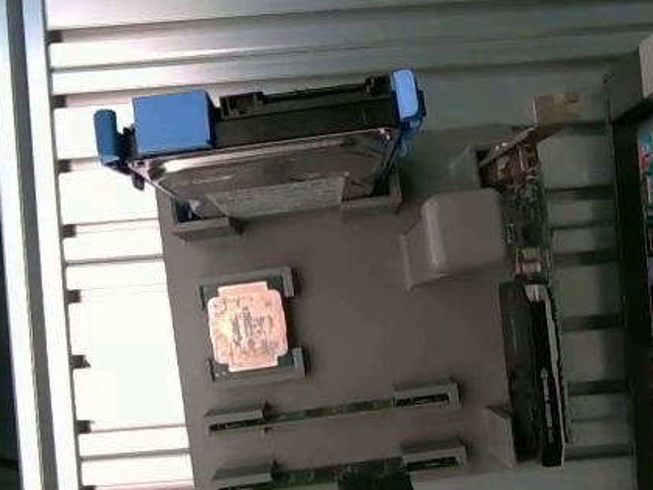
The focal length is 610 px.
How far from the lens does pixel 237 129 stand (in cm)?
22.4

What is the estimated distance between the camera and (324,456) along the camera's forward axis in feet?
1.158

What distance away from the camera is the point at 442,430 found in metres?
0.352

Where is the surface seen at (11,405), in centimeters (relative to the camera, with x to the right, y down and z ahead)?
(-61.7, 31.4, 118.0)

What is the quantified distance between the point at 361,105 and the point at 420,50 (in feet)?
0.599

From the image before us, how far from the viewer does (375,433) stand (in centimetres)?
35.3

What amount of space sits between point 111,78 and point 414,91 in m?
0.243

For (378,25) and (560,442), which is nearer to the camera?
(560,442)

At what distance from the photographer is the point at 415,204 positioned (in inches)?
14.48

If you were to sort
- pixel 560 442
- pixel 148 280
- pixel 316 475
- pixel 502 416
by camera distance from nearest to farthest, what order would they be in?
pixel 560 442 < pixel 502 416 < pixel 316 475 < pixel 148 280

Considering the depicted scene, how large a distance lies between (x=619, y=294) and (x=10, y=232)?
0.374m

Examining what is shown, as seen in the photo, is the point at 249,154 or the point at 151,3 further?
the point at 151,3

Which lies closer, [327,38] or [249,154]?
[249,154]

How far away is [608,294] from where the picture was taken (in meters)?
0.369

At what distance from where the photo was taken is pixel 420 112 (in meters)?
0.219

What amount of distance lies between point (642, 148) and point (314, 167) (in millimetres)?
214

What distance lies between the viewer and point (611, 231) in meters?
0.372

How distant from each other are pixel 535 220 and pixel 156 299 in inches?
8.78

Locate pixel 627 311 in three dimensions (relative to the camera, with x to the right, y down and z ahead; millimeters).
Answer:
(178, 39, 354)

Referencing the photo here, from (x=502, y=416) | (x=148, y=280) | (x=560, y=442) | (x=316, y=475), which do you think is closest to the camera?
(x=560, y=442)

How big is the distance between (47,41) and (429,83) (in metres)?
0.237

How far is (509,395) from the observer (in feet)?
1.096

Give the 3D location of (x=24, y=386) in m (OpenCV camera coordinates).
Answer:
(-0.184, 0.086, 0.368)
